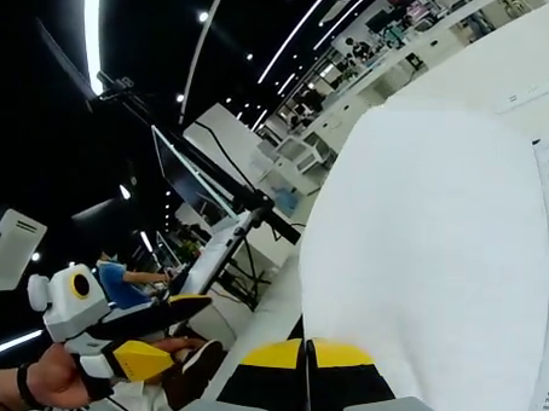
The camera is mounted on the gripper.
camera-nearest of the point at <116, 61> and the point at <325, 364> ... The point at <325, 364>
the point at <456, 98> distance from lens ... 38.7 centimeters
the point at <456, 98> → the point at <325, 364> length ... 53.9 centimeters
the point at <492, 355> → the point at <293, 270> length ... 39.5 centimeters
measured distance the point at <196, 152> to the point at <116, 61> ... 290.0 centimeters
